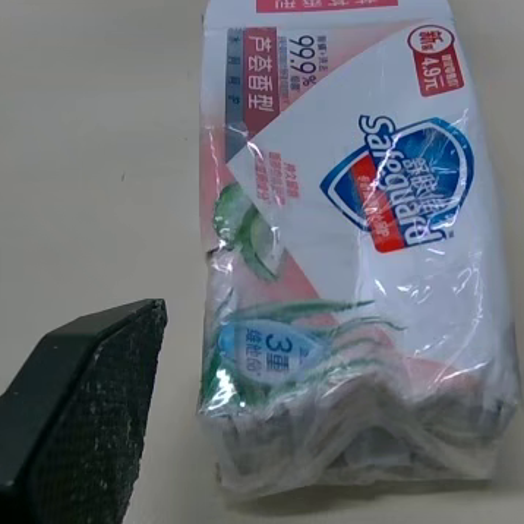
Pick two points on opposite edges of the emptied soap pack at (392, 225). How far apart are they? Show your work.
Physical size ≈ 5.4 cm
Opposite edges: (203, 236), (499, 220)
Size in the image = sqrt((499 - 203)^2 + (236 - 220)^2) = 296 px
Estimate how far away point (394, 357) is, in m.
0.09
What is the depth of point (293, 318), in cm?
9.5
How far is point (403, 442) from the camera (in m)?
0.10
